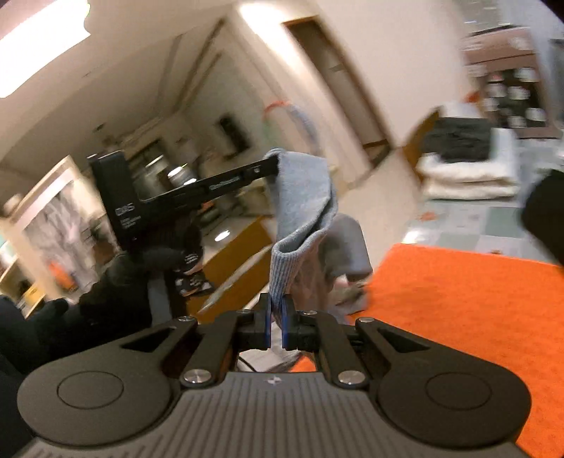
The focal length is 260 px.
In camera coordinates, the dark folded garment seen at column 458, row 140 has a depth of 0.48 m.
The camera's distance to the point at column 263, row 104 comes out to 2.96 m.
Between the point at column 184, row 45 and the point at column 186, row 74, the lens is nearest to the point at column 184, row 45.
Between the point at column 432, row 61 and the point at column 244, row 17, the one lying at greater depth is the point at column 244, row 17.
